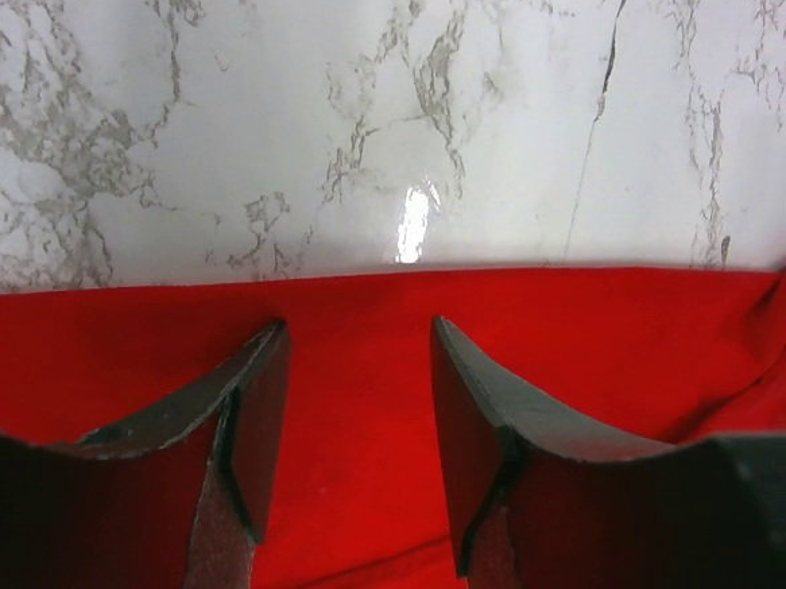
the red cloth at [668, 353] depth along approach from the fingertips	1.6 inches
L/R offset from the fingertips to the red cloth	5.5 inches right
